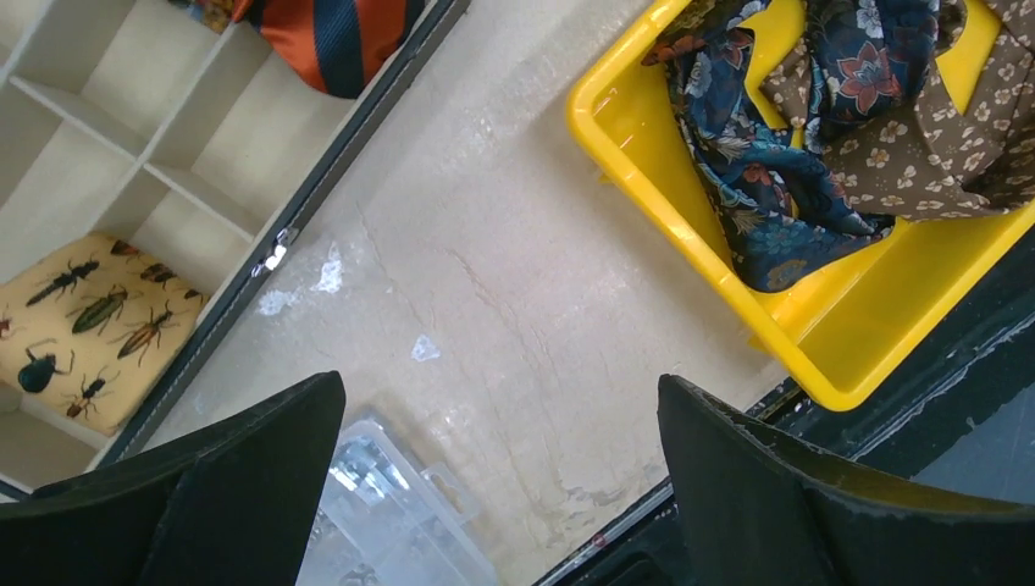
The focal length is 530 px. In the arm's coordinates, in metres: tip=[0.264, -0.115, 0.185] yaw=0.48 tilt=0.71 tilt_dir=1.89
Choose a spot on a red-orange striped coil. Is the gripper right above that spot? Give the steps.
Red-orange striped coil: pixel (342, 37)
Where the gripper would land: (471, 293)
Offset right in the image ≈ -0.056 m
Offset up in the image ≈ 0.118 m
Image right, in the arm's axes = (cos(yaw), sin(yaw)) = (cos(0.48), sin(0.48)) = (0.887, 0.462)
Image up, in the arm's axes = (-sin(yaw), cos(yaw)) = (-0.462, 0.887)
Move = offset right × image right + offset up × image up = -0.056 × (0.887, 0.462) + 0.118 × (-0.462, 0.887) = (-0.104, 0.079) m
Target = tip + move = (0.264, -0.115) + (-0.104, 0.079) = (0.160, -0.036) m
Length of the move = √((-0.104)² + 0.079²) = 0.131 m
Lined up (within 0.02 m)? 0.131 ≥ 0.02, so no
